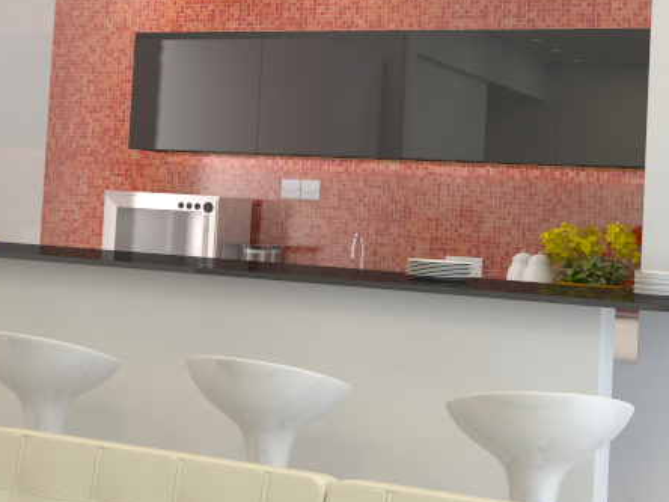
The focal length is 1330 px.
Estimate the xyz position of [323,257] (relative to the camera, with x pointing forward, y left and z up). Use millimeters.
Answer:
(7367, 64, -31)

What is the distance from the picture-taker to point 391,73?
683 cm

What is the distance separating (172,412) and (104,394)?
25 centimetres

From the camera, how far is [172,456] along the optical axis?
2.57 metres

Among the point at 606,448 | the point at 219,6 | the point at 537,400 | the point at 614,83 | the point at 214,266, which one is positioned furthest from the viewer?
the point at 219,6

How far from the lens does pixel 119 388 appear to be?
14.0 feet

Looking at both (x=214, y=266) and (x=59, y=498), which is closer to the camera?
(x=59, y=498)

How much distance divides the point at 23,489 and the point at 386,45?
14.8 ft

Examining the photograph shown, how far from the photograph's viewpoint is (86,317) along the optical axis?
4.30 metres

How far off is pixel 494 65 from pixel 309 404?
3487 millimetres

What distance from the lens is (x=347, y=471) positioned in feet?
13.0

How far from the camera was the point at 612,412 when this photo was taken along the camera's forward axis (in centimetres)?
320

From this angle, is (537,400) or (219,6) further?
(219,6)

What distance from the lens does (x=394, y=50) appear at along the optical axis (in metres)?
6.82

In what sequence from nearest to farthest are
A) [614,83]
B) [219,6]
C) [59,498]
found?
[59,498]
[614,83]
[219,6]

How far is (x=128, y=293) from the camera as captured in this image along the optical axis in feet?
13.9

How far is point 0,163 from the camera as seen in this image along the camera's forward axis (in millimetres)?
5559

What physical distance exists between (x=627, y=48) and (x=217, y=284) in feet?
9.98

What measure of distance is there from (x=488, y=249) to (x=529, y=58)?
3.45 feet

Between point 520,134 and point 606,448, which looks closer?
point 606,448

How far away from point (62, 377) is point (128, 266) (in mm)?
473

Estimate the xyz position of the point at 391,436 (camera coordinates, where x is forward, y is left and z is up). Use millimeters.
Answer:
(3895, -160, -528)

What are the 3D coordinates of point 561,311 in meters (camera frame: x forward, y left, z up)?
(3.70, -0.62, -0.16)
